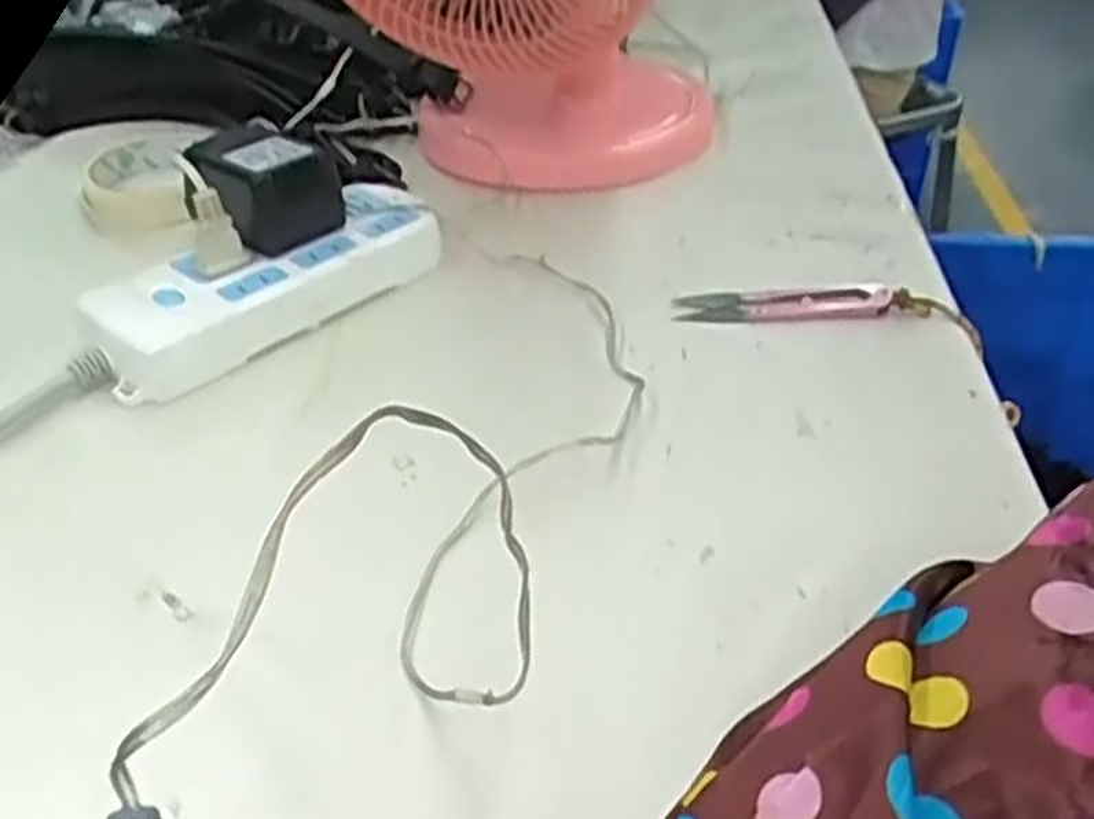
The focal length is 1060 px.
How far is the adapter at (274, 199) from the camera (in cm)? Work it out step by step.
Edge pixels: (236, 127), (314, 240)
True size ≈ 7.0 cm
Size in the image = √((314 - 236)² + (240 - 127)²) = 137 px
Distance = focal length × true size / size in the image = 1060 × 7.0 / 137 = 54.2 cm
